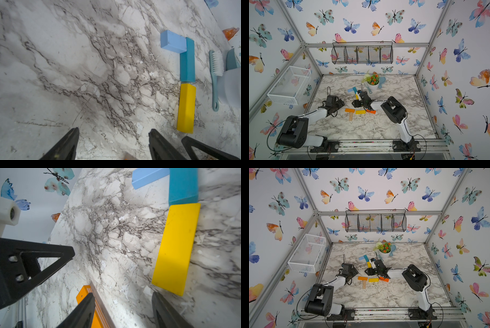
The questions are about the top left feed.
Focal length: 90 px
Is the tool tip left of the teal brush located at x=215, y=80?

Yes.

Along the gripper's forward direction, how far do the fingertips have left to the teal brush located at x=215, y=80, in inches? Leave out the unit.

6.6

